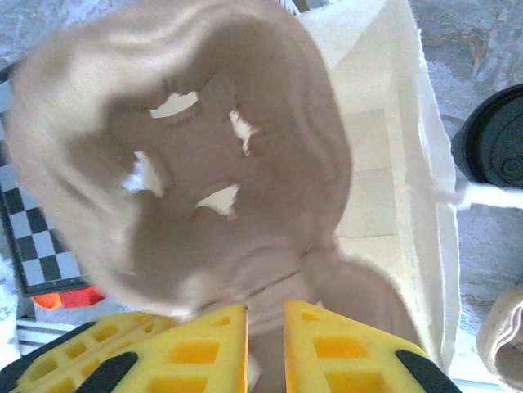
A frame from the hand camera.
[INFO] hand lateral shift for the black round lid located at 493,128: Right by 16.3 centimetres.
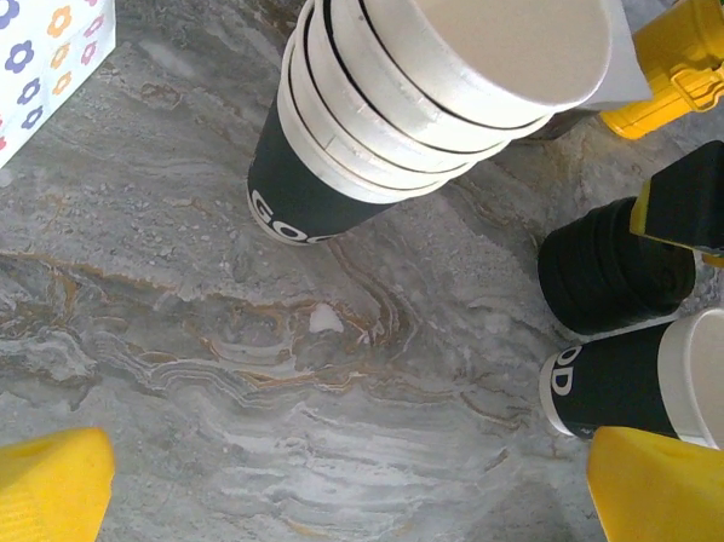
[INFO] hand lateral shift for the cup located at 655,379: Right by 16.8 centimetres.
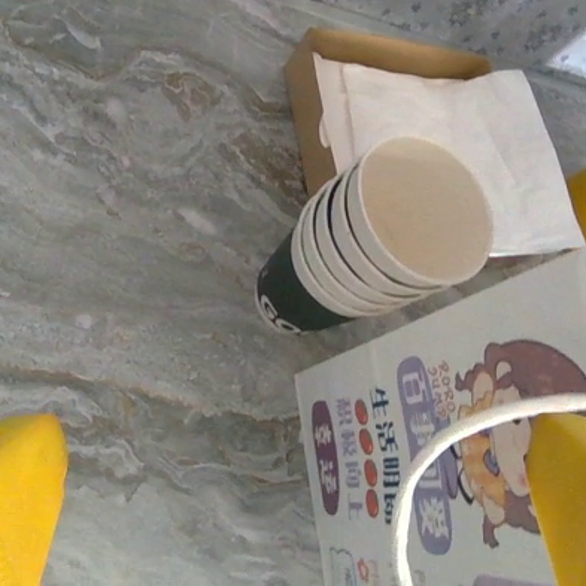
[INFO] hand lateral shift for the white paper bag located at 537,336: Right by 9.6 centimetres.
